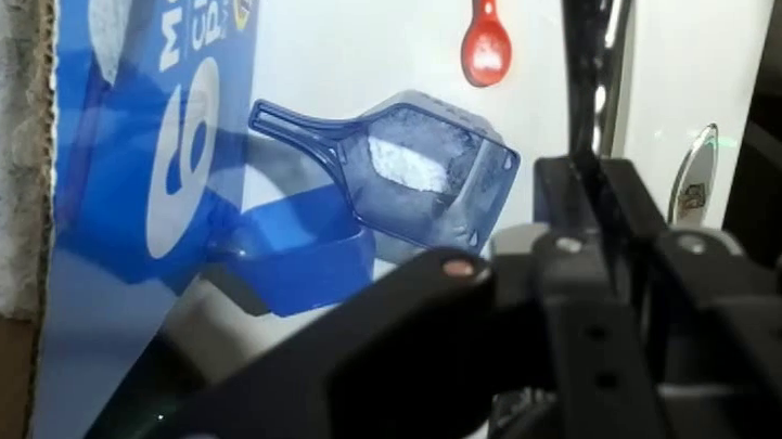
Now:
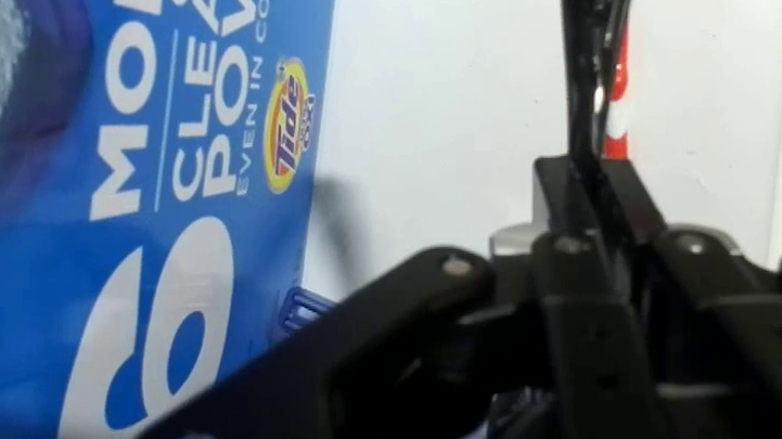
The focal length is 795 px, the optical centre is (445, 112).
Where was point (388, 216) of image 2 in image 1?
[320, 44]
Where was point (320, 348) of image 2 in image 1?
on the gripper
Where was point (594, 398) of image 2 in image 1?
on the gripper
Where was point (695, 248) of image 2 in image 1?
on the gripper
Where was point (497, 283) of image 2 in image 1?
on the gripper
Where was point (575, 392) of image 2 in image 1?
on the gripper
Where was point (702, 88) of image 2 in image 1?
out of view
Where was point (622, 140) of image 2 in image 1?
out of view
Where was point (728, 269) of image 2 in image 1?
on the gripper
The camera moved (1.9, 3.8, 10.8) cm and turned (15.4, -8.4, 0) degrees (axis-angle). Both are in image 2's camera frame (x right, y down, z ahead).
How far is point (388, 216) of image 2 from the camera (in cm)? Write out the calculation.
Same point in image 1: (320, 44)
Lens distortion: small
Without the rotation = (320, 44) rotated by (-15.4, 8.4, 0) degrees = (437, 259)
Disparity in x = 437 - 388 = 49 px
Pixels from centre = 437 - 445 = -8 px
Depth = (focal length * move right - pixels from centre * move ahead) / disparity = (795 * 1.9 - (-8) * 10.8) / 49 = (1510.5 - (-86.4)) / 49 = 1596.9 / 49 = 32.6 cm
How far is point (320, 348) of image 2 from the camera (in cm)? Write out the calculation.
Same point in image 1: it moves with the camera, so can't triangulate
Estimated depth: about 10.1 cm
